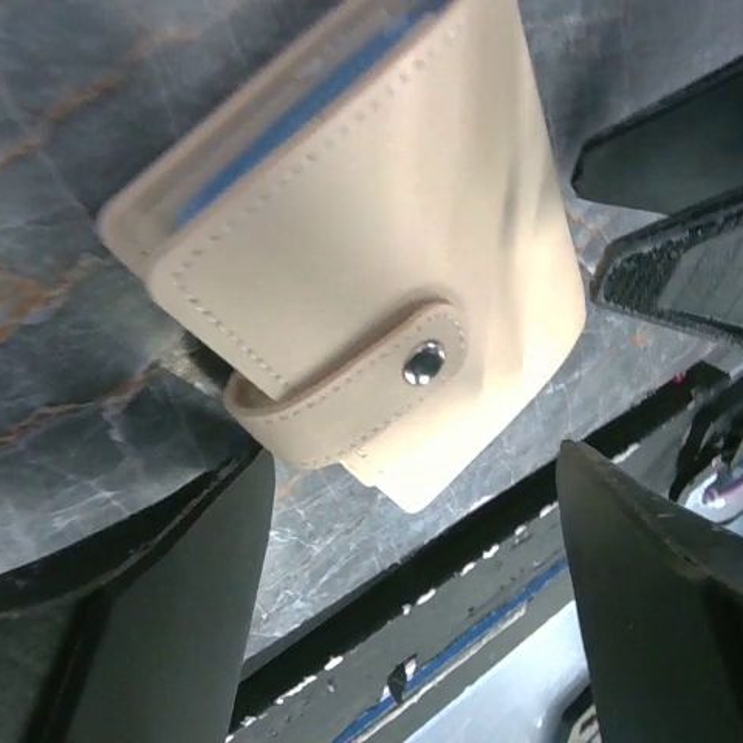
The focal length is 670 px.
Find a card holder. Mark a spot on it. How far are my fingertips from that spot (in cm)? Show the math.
Where the fingertips would meet: pixel (413, 457), depth ~ 14.9 cm
Card holder: pixel (376, 280), depth ~ 11.7 cm
Forward = object depth - fingertip depth = 11.7 - 14.9 = -3.2 cm
Right of the fingertips ~ -0.6 cm
Down from the fingertips ~ -3.5 cm
Total distance = sqrt(forward**2 + right**2 + down**2) = sqrt((-3.2)**2 + (-0.6)**2 + (-3.5)**2) = 4.8 cm
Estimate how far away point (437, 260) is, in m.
0.12
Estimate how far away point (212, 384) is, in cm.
13.2
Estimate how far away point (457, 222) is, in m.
0.12
